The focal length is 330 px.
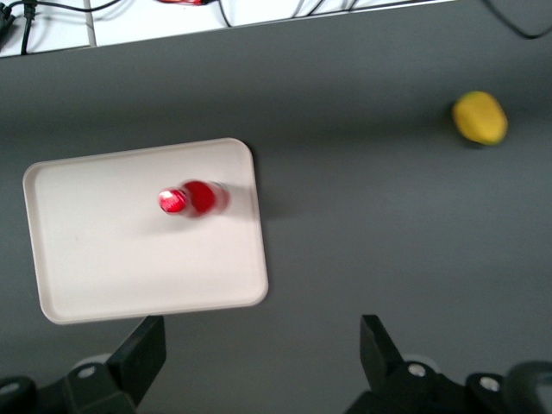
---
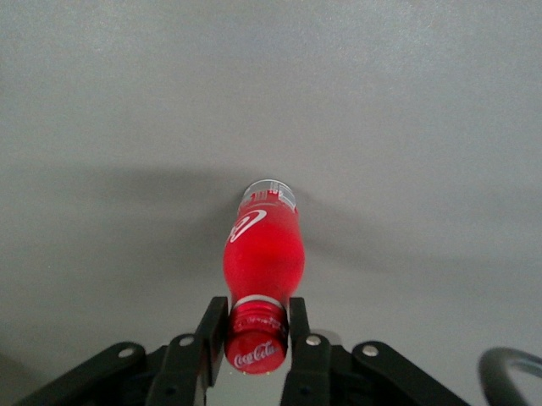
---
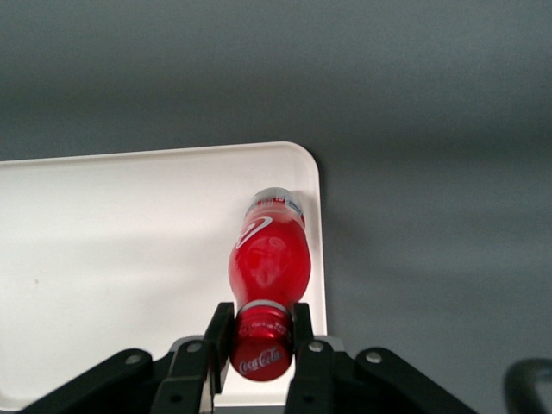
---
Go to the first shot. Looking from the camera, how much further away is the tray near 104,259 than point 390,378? 454 millimetres.
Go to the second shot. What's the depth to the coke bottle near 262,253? 167 millimetres.
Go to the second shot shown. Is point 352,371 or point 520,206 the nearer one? Point 352,371.
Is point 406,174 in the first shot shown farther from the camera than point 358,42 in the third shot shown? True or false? True.
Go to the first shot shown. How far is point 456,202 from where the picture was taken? 527 millimetres.
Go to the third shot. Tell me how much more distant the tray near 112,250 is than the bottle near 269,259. 177 millimetres.
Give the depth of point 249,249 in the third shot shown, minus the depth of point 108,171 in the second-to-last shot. -118 millimetres.
